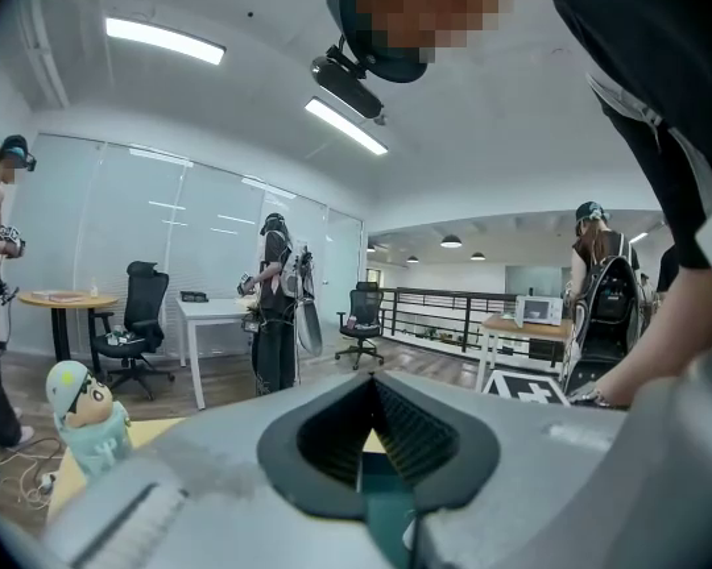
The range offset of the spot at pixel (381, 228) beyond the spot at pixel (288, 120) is 1.2 m.
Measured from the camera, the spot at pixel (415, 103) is 2.0 m away.
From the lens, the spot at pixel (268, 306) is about 1.3 m away.
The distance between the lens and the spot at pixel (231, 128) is 1.9 m.
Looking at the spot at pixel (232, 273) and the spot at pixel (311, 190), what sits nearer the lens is the spot at pixel (232, 273).
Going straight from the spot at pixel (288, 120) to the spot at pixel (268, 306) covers 2.8 m.
